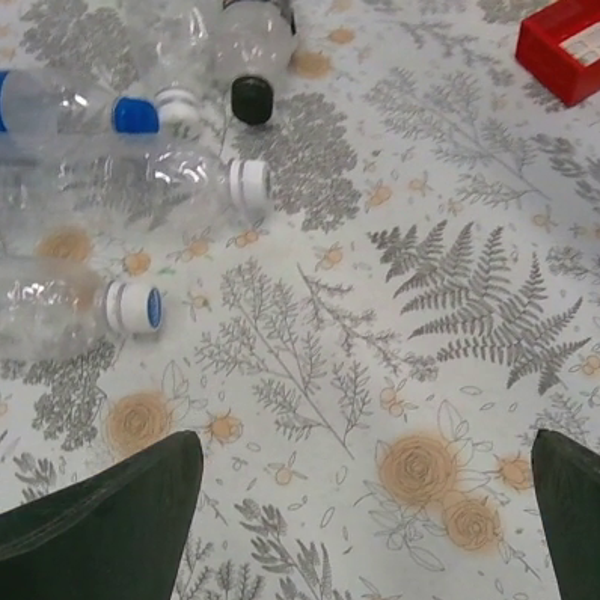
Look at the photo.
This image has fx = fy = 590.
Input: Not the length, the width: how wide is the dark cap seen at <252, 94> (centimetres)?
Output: I'd estimate 2.9 centimetres.
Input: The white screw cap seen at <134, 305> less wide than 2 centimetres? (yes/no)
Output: no
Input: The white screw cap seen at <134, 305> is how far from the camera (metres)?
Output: 0.347 metres from the camera.
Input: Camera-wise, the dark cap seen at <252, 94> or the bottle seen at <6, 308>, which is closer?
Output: The bottle, by the look of it.
